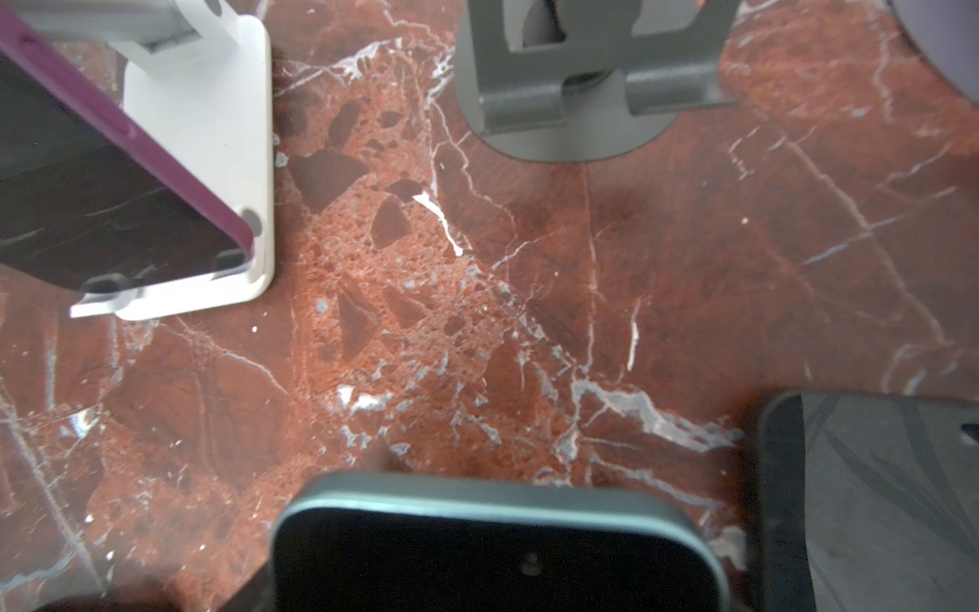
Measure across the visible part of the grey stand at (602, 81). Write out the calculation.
Actual size ≈ 8.3 cm
Opposite edges: (455, 81), (716, 81)
Size in pixels = 716 - 455 = 261 px
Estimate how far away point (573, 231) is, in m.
0.11
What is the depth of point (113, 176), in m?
0.08
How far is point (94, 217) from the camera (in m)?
0.09
